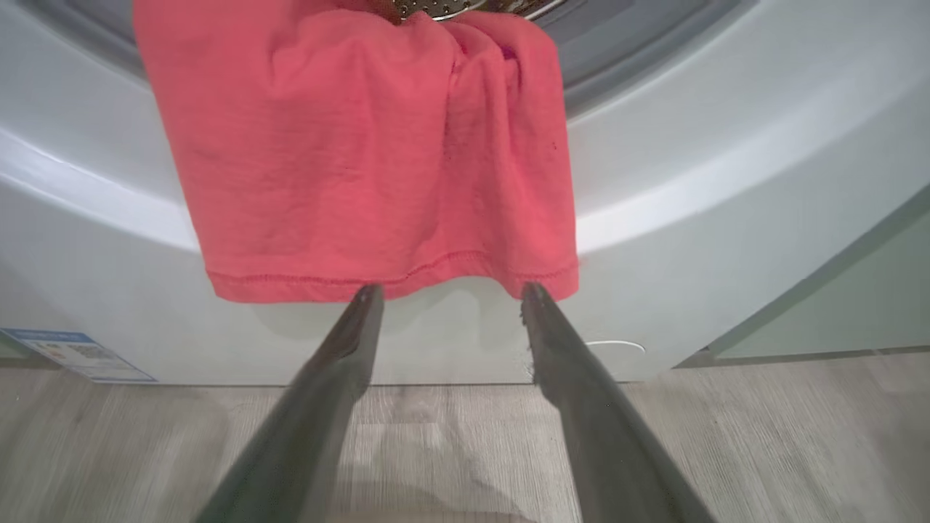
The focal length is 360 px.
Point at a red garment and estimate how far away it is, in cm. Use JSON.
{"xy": [363, 145], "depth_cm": 14.7}
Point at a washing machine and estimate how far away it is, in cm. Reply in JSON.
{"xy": [727, 181], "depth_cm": 17.4}
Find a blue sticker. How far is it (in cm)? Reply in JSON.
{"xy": [80, 352], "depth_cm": 28.2}
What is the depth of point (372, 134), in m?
0.145
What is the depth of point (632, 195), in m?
0.191
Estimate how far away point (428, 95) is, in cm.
14.0
